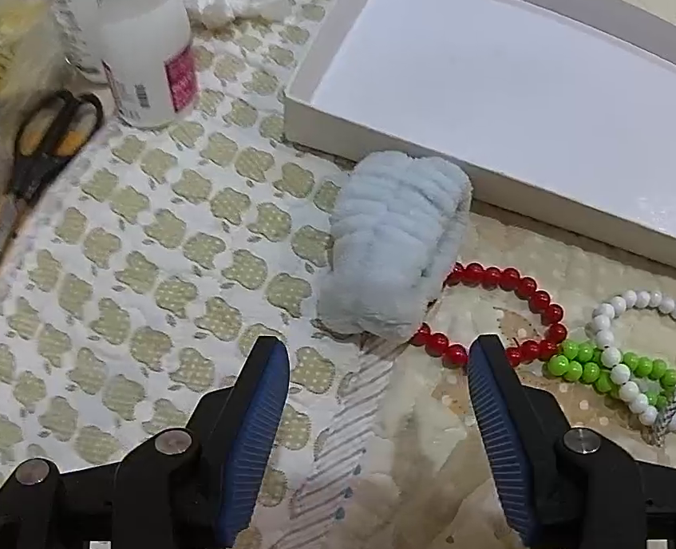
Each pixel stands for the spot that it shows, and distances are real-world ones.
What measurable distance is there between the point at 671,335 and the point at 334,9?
0.262 metres

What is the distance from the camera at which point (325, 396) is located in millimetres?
200

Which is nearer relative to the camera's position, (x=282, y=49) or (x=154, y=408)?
(x=154, y=408)

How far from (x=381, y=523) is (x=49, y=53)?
0.977ft

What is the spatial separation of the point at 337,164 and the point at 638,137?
0.647 feet

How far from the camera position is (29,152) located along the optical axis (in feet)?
0.768

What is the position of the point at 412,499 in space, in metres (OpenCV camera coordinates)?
(0.028, 0.092, 0.184)

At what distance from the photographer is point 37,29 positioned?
8.63 inches

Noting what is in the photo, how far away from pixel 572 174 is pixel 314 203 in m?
0.145

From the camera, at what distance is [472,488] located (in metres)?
0.186

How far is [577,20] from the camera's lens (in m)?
0.304

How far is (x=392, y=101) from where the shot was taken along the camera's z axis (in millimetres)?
261

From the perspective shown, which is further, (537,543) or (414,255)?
(414,255)

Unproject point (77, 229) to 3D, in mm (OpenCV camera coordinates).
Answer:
(-128, -19, 215)

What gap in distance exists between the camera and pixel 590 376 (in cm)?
19.9

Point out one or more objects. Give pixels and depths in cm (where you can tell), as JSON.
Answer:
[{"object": "light blue scrunchie", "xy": [396, 245], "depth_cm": 18.4}, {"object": "green bead bracelet", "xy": [594, 372]}, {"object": "red bead bracelet", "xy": [498, 282]}]

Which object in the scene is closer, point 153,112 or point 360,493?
point 360,493

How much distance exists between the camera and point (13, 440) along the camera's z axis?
0.584 ft
